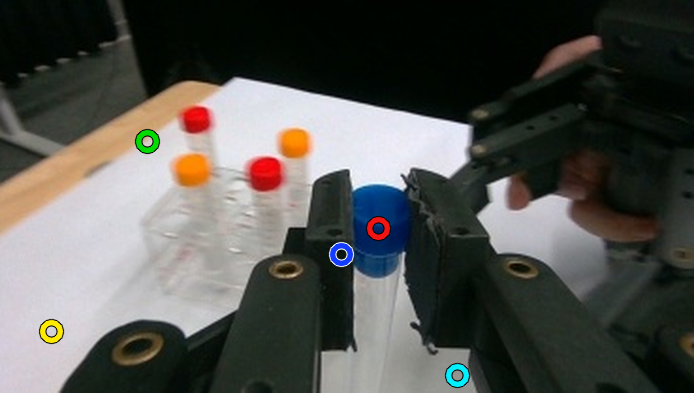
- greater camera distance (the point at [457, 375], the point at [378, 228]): The point at [457, 375].
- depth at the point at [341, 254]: 7.2 centimeters.
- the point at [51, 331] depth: 28.1 centimeters.
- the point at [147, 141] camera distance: 47.4 centimeters.
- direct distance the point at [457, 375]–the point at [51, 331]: 28.1 centimeters.
